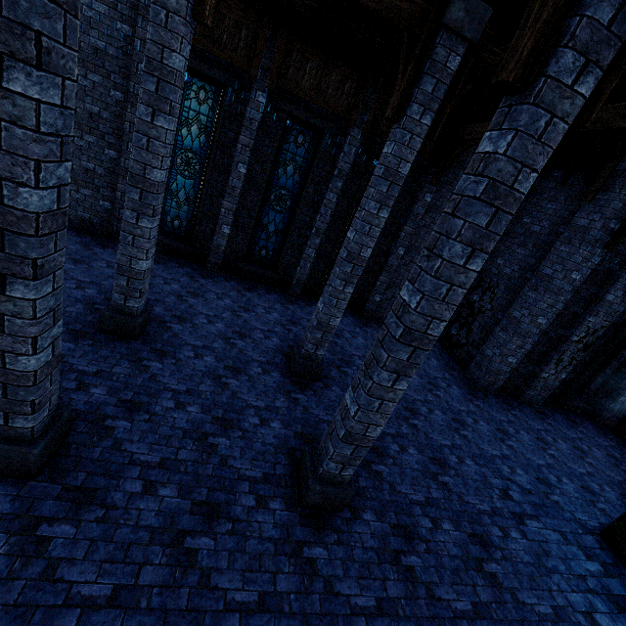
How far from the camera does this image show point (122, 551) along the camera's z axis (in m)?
3.41

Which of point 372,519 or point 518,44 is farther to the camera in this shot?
point 372,519

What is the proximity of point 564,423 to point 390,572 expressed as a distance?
1004 centimetres

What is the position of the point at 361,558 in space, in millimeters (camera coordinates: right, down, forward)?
(663, 3358, 4289)

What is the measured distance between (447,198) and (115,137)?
10.4 m

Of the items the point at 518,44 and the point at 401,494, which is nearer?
the point at 518,44

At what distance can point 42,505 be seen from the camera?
3504 mm

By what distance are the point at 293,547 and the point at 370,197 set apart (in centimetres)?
564

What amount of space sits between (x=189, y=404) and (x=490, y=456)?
6.95m

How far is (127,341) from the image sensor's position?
6.29 metres

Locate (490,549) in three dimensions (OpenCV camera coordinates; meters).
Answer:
(2.94, 3.92, 5.19)

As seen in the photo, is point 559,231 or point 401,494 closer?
point 401,494

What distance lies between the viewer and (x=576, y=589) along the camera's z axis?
17.0ft

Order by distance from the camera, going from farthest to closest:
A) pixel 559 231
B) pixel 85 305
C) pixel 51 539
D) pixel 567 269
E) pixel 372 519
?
pixel 559 231, pixel 567 269, pixel 85 305, pixel 372 519, pixel 51 539

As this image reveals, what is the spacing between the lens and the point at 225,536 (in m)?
3.91

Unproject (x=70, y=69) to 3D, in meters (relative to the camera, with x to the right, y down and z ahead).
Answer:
(-1.86, -1.87, 2.41)

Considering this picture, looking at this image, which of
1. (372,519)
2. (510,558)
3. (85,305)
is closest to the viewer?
(372,519)

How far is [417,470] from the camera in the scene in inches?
242

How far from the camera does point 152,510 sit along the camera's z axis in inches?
152

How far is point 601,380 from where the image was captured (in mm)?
11273

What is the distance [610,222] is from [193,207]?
12.0 metres

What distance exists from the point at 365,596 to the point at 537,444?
748 cm

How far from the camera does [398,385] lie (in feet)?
12.6
